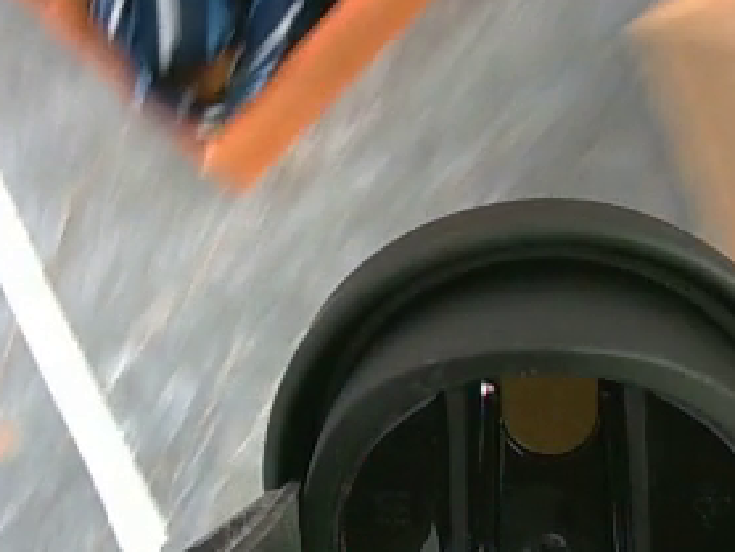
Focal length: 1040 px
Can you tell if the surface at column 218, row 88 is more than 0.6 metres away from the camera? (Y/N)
N.
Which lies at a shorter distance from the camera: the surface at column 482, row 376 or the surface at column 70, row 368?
surface at column 482, row 376
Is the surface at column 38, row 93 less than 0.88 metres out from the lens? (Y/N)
Y.
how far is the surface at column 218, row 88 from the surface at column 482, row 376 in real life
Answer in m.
0.310
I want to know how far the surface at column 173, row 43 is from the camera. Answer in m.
0.413
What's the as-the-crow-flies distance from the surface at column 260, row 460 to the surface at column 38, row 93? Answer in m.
0.184
